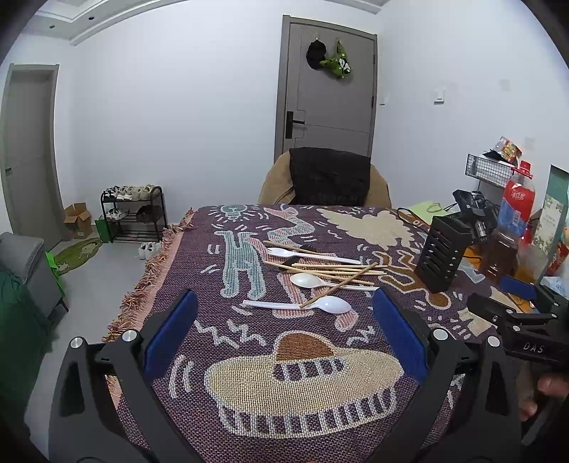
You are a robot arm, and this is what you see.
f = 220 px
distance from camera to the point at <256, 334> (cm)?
It's 24.8 cm away.
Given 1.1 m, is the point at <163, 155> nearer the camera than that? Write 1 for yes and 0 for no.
0
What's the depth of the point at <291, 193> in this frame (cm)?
75.9 cm.
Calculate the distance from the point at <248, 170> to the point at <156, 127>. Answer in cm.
The distance is about 91.6 cm.
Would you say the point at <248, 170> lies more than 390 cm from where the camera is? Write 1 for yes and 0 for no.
0
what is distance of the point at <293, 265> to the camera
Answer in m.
I'd say 0.379 m.
